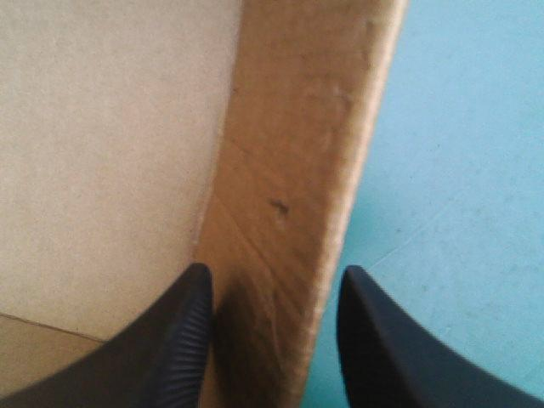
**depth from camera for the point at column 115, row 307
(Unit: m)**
0.183

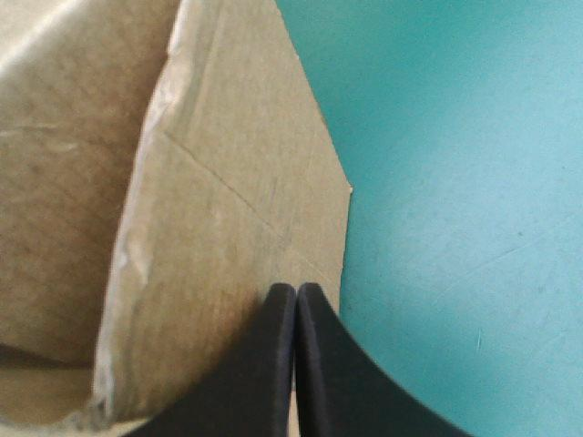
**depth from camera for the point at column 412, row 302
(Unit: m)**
0.228

